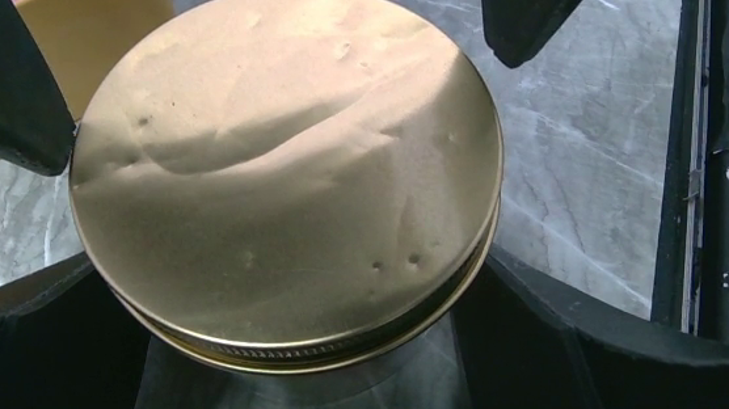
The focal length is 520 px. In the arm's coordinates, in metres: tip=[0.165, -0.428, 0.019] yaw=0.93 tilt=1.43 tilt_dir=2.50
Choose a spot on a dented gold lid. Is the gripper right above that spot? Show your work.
Dented gold lid: at (287, 161)
Going straight down, the gripper lands at: (308, 229)
Gap right in the picture ≈ 0.001 m
Gap up in the picture ≈ -0.014 m (measured parallel to the ground, though from here the point appears above the landing spot)
Picture right, in the arm's axes = (cos(yaw), sin(yaw)) = (cos(0.93), sin(0.93)) = (0.598, 0.802)
Picture up, in the arm's axes = (-sin(yaw), cos(yaw)) = (-0.802, 0.598)
Move = gap right × picture right + gap up × picture up = 0.001 × (0.598, 0.802) + (-0.014) × (-0.802, 0.598) = (0.012, -0.008) m
New position = tip + move = (0.165, -0.428) + (0.012, -0.008) = (0.177, -0.436) m
Distance to move = √(0.012² + (-0.008)²) = 0.014 m
Lined up (within 0.02 m)? 0.014 < 0.02, so yes
